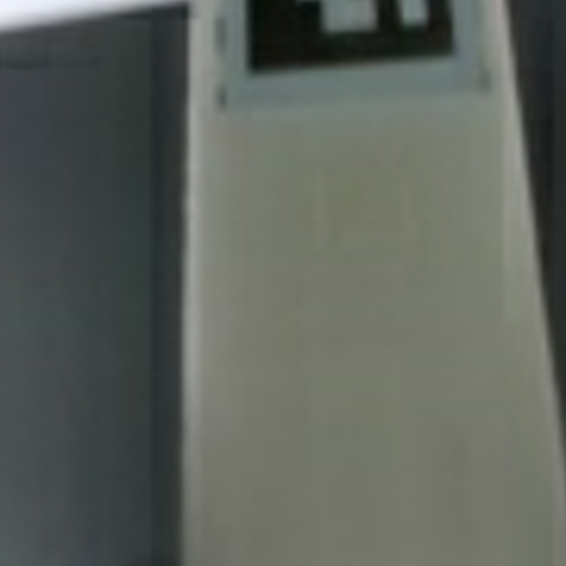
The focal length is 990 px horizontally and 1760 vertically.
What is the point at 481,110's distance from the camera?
8.9 centimetres

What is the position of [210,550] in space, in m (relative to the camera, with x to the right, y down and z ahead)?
(-0.006, 0.012, 0.081)

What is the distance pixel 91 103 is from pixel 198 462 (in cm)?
22.5

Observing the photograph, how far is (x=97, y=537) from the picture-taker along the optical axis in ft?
1.420

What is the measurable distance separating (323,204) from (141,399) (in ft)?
0.974

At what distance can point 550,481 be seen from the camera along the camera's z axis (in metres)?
0.082

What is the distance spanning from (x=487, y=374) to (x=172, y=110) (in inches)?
8.81

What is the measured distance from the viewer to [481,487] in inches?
3.20

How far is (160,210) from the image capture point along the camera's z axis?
1.057ft

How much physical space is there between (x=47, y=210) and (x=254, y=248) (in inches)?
9.82

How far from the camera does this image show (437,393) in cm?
8.3

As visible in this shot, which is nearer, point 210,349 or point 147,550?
point 210,349

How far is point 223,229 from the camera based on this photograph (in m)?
0.087

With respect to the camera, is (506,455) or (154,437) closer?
(506,455)

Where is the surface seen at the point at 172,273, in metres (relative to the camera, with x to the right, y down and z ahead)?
(-0.037, -0.002, 0.338)

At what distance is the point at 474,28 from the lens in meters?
0.092

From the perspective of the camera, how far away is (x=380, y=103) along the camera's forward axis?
9.0 cm

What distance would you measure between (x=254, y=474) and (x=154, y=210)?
0.245 metres

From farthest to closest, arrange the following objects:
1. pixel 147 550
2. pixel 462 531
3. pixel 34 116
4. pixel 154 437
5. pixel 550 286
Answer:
pixel 147 550, pixel 154 437, pixel 550 286, pixel 34 116, pixel 462 531

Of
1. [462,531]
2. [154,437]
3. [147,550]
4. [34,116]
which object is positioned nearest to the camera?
[462,531]

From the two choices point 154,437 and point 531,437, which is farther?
point 154,437

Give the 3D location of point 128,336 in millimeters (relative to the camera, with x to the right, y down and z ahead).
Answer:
(-55, 11, 358)
